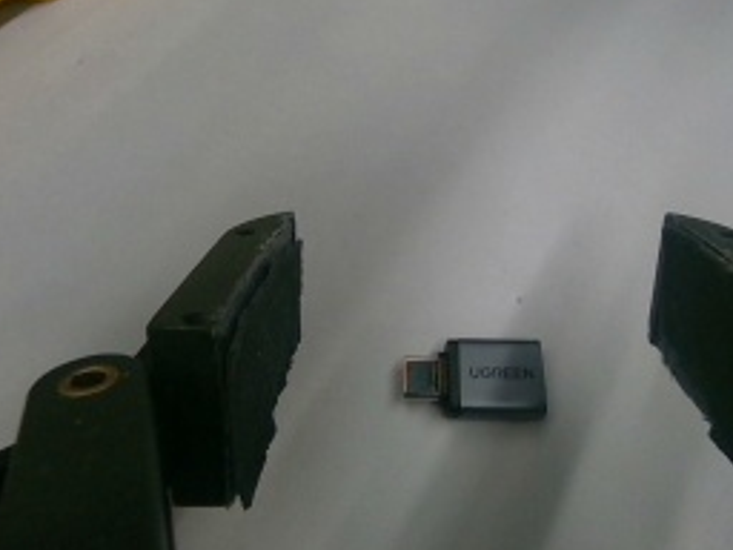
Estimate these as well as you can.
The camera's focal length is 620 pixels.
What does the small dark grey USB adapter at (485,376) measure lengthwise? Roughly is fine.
~0.03 m.
